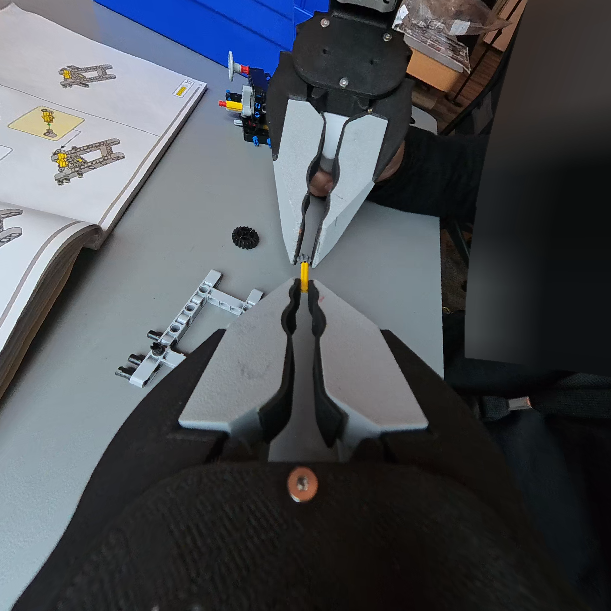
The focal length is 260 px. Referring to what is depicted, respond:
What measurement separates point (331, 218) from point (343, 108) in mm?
82

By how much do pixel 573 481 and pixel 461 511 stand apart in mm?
178

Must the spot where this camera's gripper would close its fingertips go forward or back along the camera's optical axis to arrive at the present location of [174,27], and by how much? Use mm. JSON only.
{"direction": "forward", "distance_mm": 185}

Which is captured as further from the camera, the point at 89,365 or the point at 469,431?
the point at 89,365

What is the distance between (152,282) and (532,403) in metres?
0.272

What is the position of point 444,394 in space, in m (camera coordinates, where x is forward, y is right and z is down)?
(0.072, 0.039, 0.025)

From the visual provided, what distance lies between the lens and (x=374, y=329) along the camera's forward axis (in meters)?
0.095

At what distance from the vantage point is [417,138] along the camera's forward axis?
27.1 centimetres

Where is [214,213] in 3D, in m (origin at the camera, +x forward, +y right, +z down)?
(0.219, -0.078, -0.079)

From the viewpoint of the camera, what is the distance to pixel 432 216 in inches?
12.63

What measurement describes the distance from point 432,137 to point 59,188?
343 mm

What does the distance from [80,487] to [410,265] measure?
281mm

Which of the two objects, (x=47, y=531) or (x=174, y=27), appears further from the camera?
(x=174, y=27)

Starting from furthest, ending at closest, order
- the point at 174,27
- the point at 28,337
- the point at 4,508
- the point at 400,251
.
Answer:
the point at 174,27, the point at 400,251, the point at 28,337, the point at 4,508

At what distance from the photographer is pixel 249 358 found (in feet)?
0.272

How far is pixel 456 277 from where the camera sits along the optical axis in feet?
4.496

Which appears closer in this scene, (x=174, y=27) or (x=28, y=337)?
(x=28, y=337)

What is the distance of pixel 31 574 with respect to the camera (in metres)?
0.100

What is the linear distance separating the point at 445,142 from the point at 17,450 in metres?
0.406

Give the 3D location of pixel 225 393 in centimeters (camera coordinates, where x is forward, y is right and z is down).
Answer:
(7.2, -2.3, 2.5)

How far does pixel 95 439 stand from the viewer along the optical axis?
12.5cm

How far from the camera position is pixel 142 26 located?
34.6 cm

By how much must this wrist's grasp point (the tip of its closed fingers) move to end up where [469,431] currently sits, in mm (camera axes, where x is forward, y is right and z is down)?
(-89, 41, 46)

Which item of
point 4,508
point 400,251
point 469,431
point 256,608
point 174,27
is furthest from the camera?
point 174,27

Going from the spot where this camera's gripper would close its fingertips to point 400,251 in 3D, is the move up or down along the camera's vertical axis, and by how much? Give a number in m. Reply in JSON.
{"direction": "up", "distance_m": 0.041}

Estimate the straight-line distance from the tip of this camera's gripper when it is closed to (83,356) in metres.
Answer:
0.129

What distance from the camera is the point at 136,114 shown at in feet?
0.808
